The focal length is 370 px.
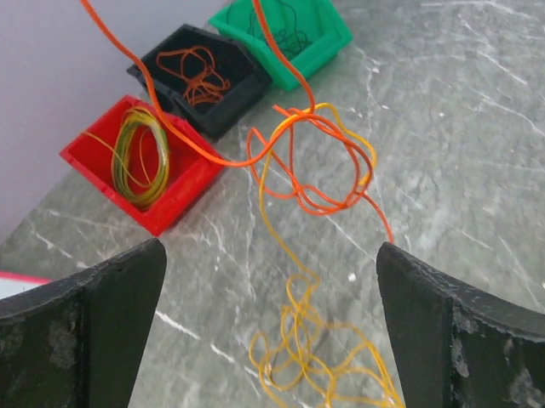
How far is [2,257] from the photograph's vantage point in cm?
52.0

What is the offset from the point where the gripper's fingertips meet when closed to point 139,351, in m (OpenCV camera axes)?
(-0.044, 0.032, -0.024)

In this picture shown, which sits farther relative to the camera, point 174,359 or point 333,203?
point 333,203

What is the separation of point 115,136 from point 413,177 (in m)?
0.387

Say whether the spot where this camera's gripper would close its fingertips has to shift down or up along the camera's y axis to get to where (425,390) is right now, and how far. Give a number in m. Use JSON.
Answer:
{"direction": "down", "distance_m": 0.032}

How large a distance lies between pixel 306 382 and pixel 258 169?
0.251 metres

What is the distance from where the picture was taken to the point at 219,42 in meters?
0.514

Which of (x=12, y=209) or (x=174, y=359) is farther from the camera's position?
(x=12, y=209)

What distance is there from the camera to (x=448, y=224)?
342mm

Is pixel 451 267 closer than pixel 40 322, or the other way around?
pixel 40 322

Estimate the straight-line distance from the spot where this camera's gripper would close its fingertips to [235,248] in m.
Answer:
0.260

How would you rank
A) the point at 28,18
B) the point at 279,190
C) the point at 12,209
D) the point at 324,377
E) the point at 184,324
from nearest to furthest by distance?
the point at 324,377, the point at 184,324, the point at 279,190, the point at 28,18, the point at 12,209

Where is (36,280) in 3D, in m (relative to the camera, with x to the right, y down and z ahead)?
(-0.239, 0.078, 0.377)

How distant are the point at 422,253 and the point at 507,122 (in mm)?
182

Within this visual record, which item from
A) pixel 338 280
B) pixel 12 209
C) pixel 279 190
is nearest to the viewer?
pixel 338 280

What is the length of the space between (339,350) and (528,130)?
297 mm

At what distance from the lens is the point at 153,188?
0.454 m

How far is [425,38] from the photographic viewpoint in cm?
50.0

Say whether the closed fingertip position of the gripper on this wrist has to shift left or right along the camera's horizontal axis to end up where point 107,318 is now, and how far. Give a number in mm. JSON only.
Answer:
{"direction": "left", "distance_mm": 44}

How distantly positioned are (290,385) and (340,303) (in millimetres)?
82

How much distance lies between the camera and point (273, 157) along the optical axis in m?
0.462

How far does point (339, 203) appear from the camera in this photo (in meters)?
0.394

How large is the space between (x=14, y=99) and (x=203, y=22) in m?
0.373

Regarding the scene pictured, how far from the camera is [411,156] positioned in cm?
39.9

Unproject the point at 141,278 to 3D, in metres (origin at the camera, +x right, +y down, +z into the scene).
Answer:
(-0.044, 0.025, 0.126)

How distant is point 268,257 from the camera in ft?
1.265

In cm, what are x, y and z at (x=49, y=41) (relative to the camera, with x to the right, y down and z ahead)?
(-31.3, -23.0, 52.4)
